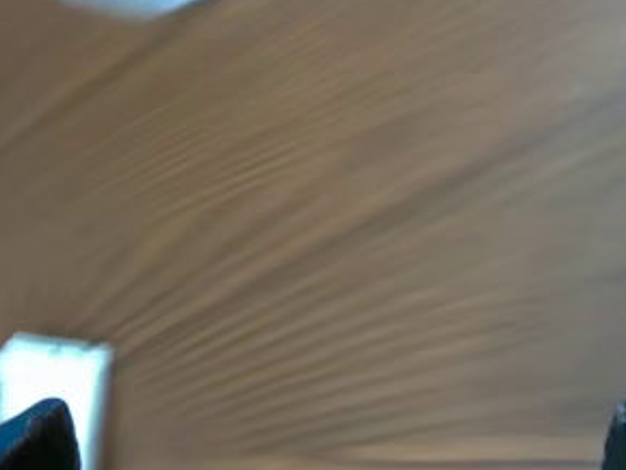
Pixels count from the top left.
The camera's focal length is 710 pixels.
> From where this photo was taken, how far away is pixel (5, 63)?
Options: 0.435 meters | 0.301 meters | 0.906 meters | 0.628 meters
0.435 meters
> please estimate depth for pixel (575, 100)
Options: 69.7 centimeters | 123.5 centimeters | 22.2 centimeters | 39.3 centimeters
22.2 centimeters
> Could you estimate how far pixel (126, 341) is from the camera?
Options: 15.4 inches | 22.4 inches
15.4 inches
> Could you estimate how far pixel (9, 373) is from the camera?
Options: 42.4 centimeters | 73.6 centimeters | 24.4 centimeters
42.4 centimeters
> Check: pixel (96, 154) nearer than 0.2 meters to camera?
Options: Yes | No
No
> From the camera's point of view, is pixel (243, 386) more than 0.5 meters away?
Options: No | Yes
No
